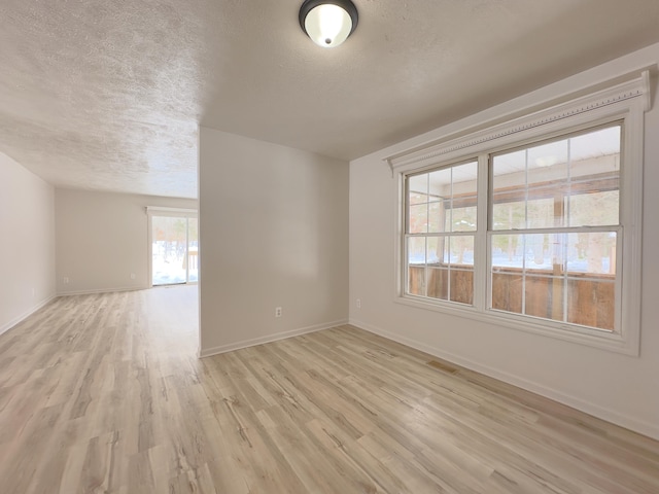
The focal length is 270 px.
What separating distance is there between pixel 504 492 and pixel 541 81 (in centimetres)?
272

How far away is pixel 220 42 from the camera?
1645mm

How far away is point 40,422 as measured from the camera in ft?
5.95

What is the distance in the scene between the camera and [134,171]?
4637 millimetres

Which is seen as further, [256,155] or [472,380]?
[256,155]

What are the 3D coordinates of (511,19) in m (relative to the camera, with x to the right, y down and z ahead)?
(1.01, -1.27, 1.48)

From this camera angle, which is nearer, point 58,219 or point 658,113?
point 658,113

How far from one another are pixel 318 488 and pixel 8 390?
270 centimetres

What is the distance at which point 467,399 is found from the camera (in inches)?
83.2

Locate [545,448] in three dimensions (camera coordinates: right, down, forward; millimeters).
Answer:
(1311, 1224, 1623)

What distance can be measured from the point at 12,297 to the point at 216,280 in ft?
11.5

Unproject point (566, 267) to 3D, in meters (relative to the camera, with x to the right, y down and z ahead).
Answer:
(1.95, 0.16, 2.19)

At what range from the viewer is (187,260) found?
7.64m

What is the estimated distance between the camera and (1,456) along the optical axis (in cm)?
151

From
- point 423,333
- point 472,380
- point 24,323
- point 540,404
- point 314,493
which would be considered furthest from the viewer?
point 24,323

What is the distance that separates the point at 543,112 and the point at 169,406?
3695 millimetres

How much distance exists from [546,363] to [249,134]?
142 inches

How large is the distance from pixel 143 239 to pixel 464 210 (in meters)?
7.48

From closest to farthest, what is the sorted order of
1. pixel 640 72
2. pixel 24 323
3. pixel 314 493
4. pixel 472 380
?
pixel 314 493
pixel 640 72
pixel 472 380
pixel 24 323

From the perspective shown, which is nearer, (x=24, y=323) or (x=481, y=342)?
(x=481, y=342)

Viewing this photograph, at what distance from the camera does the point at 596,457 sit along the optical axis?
155cm

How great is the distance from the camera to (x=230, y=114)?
102 inches

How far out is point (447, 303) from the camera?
290 cm
